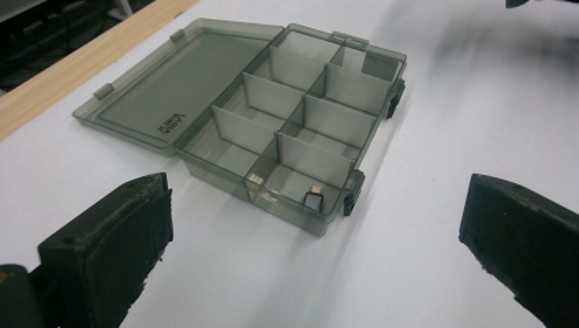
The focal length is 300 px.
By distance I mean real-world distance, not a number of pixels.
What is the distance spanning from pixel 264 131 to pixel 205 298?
12.9cm

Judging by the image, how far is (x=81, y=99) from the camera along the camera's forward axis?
319 millimetres

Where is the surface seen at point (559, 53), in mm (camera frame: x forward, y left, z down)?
(356, -325, -133)

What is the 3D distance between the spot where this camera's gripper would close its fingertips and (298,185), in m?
0.14

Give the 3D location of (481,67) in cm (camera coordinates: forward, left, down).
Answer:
(34.2, -22.3, -11.2)

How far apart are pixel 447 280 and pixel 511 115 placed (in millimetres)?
197

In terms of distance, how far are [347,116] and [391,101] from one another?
52mm

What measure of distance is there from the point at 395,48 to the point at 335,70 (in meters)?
0.14

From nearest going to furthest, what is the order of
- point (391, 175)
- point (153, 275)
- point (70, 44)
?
point (153, 275) < point (391, 175) < point (70, 44)

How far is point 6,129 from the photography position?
0.31 m

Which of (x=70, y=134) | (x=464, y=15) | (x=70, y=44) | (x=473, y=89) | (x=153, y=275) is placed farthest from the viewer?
(x=70, y=44)

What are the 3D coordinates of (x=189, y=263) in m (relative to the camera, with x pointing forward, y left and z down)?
(0.216, 0.074, 0.072)

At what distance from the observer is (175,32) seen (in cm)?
36.7

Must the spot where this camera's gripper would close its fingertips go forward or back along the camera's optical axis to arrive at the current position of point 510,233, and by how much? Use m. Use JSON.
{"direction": "back", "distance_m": 0.040}

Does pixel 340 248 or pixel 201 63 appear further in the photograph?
pixel 201 63

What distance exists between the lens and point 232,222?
23.4 cm

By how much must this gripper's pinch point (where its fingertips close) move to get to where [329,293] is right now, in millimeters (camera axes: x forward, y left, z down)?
(90, -18, 81)

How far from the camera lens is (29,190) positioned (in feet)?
0.83

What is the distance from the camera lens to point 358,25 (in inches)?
15.66

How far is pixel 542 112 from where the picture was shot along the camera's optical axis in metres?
0.30

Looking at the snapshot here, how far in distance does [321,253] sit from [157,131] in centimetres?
18.1

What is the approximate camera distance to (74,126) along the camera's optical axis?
294 millimetres

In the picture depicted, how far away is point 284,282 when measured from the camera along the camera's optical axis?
0.682 feet

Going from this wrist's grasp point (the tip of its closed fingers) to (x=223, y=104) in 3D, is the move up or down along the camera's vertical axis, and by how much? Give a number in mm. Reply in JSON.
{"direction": "up", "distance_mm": 61}

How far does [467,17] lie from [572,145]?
22.6cm

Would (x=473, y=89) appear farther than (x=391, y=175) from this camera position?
Yes
